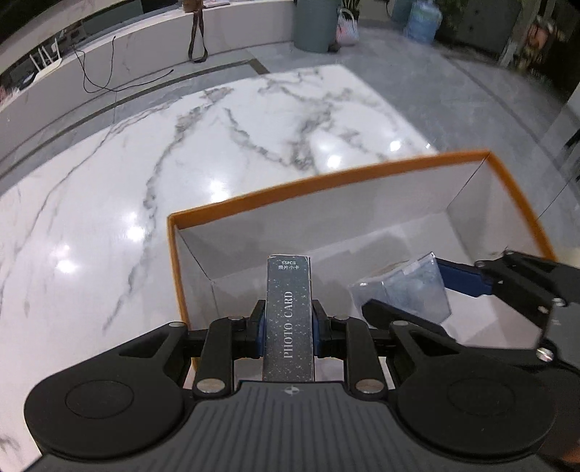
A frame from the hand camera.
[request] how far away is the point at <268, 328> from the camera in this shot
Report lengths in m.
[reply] About 0.117 meters from the camera.
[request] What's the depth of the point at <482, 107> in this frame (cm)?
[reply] Maybe 123.7 centimeters.
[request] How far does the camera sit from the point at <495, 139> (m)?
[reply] Somewhere near 1.082 meters.
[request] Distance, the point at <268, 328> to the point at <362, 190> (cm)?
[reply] That's roughly 13.6 centimeters.
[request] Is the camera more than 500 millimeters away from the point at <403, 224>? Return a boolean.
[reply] false
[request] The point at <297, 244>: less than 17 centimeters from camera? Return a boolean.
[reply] false
